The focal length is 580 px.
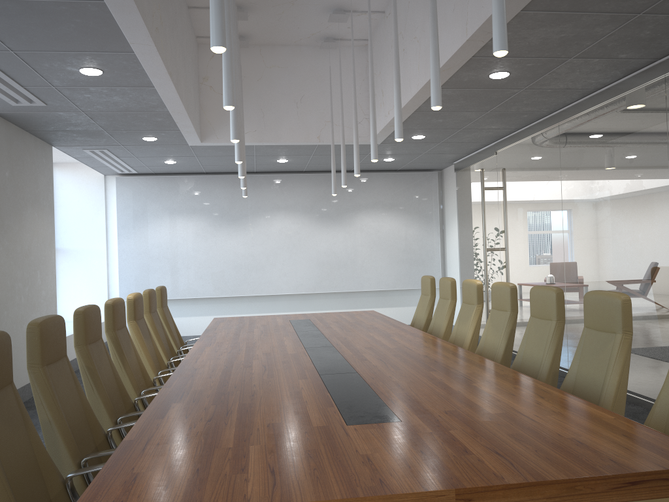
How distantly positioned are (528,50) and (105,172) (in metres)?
8.73

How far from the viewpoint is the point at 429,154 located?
1053 cm

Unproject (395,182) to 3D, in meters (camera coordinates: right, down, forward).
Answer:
(1.29, -1.45, 12.23)

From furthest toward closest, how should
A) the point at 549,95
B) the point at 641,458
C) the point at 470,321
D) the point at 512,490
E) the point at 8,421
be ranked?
the point at 549,95 → the point at 470,321 → the point at 8,421 → the point at 641,458 → the point at 512,490

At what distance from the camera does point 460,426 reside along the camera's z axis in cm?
264

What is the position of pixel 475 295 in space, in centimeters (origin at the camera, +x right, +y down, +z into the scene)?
(145, 46, 598)

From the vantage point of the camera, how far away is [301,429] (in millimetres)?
2683

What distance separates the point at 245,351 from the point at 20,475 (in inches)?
103

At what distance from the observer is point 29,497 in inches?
99.6

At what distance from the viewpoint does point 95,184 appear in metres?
11.6

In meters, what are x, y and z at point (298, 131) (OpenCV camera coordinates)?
(-0.55, -1.85, 8.98)

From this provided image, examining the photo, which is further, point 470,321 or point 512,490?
point 470,321

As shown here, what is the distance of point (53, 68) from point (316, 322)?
392cm

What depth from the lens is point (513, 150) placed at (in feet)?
29.4

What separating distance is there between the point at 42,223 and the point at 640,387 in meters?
7.86

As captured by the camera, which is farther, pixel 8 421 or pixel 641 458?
pixel 8 421

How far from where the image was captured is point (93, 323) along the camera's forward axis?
4059 mm

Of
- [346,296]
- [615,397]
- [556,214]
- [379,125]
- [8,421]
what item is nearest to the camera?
[8,421]

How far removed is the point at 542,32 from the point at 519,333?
531cm

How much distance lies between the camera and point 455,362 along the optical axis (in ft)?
13.8

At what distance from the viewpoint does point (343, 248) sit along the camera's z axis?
12061mm

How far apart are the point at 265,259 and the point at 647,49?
8.06 metres

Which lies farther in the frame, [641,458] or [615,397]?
[615,397]
